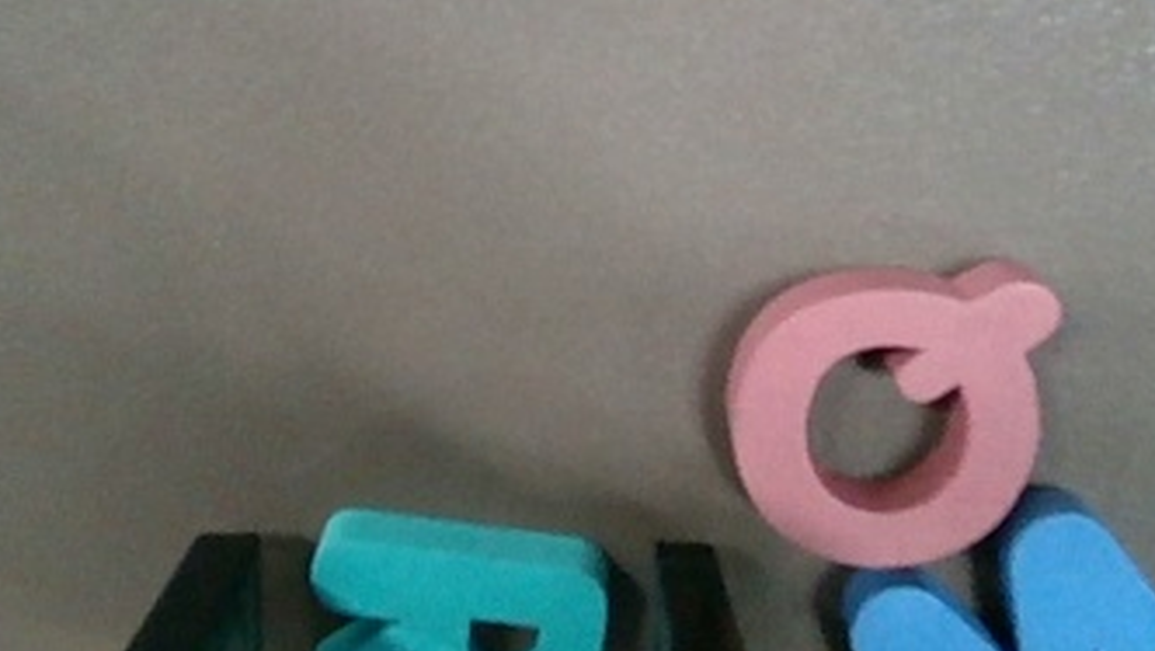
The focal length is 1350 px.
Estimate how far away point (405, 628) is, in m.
0.15
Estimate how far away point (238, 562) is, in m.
0.15
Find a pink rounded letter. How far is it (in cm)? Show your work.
Location: (961, 335)
Edges: (732, 414), (1038, 414)
Apparent size = 1038 - 732 = 306 px
True size ≈ 3.2 cm
Depth = focal length × true size / apparent size = 1350 × 3.2 / 306 = 14.1 cm
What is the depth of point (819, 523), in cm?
14.7
